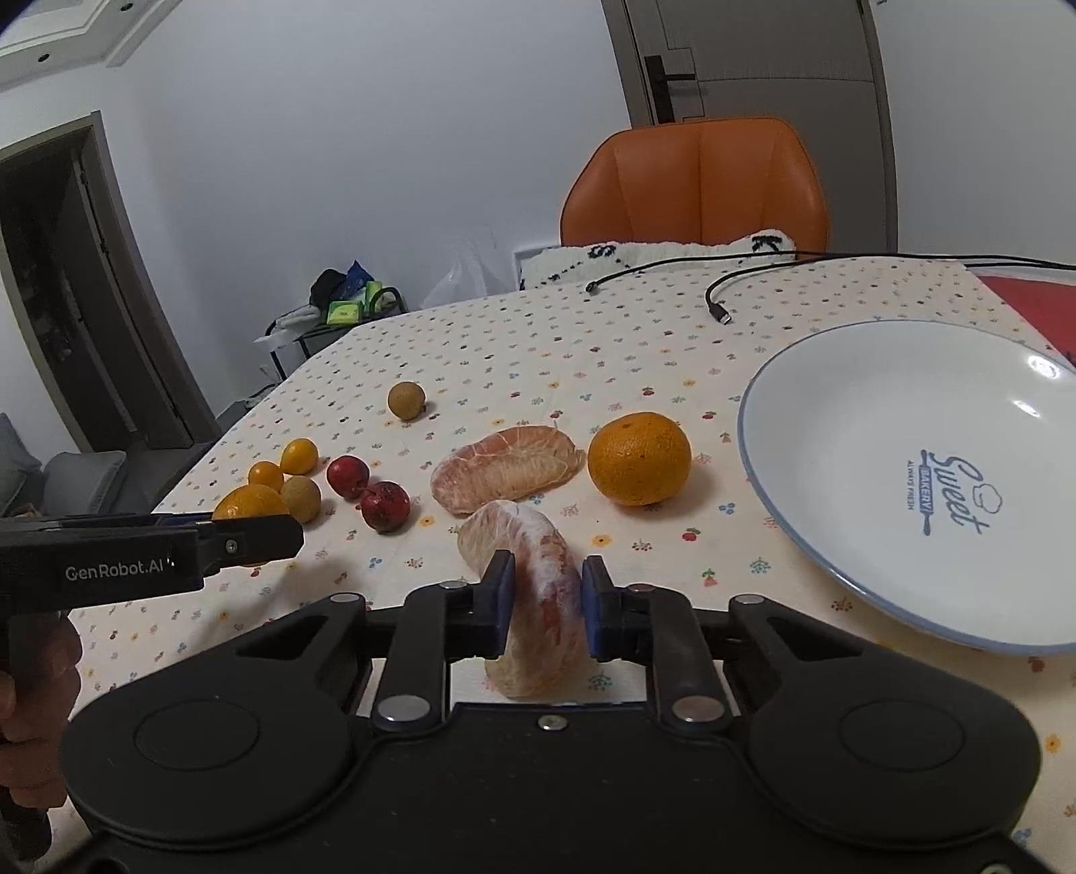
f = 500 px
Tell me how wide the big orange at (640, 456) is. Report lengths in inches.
Somewhere near 1.7 in.

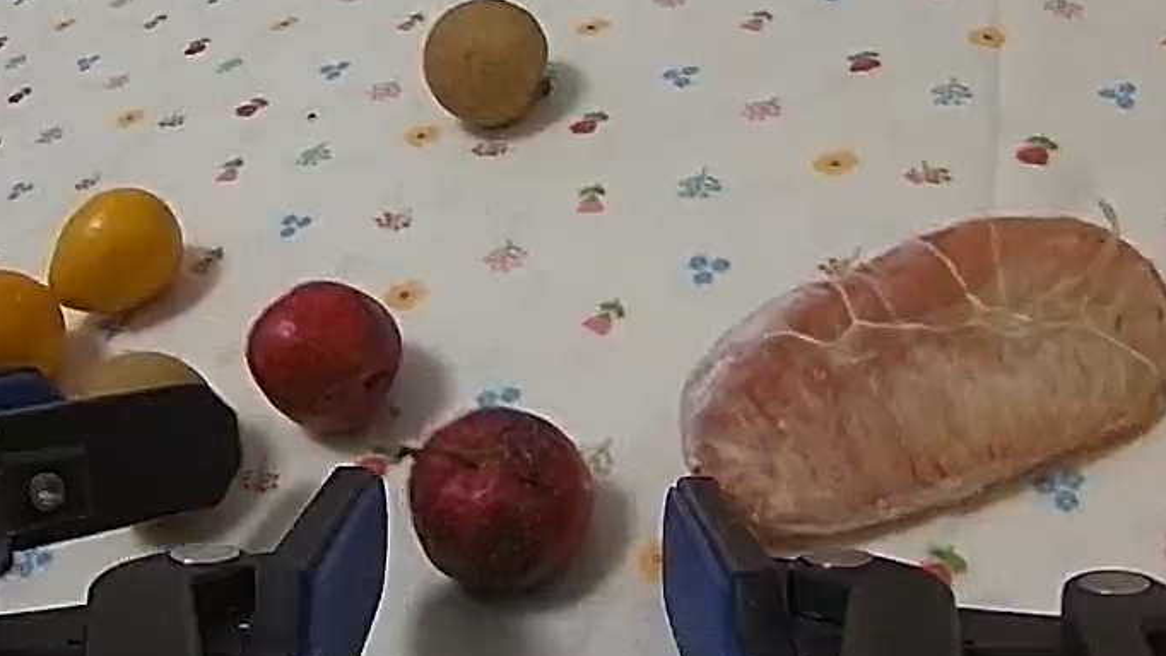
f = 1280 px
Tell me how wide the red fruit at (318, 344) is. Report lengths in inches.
Somewhere near 0.9 in.

